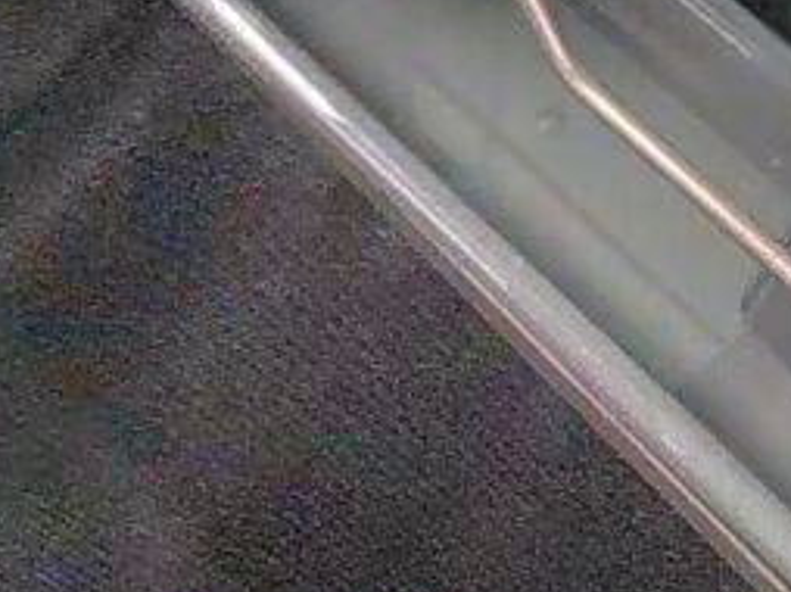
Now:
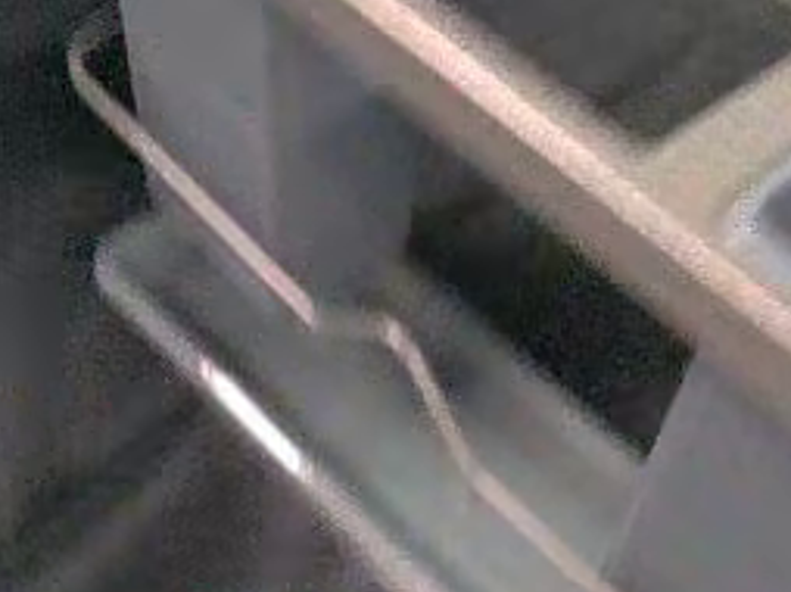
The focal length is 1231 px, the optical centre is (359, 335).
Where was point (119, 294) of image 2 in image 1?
out of view
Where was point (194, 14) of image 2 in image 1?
out of view
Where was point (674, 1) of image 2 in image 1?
out of view
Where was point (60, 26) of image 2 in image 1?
out of view
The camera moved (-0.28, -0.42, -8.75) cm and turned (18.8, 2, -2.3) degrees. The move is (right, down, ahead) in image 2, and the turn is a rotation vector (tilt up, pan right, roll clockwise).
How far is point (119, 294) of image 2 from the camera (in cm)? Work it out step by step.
Same point in image 1: out of view, so can't triangulate
Depth ≈ 32.5 cm
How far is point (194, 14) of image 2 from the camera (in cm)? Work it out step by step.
Same point in image 1: out of view, so can't triangulate
Depth ≈ 24.5 cm
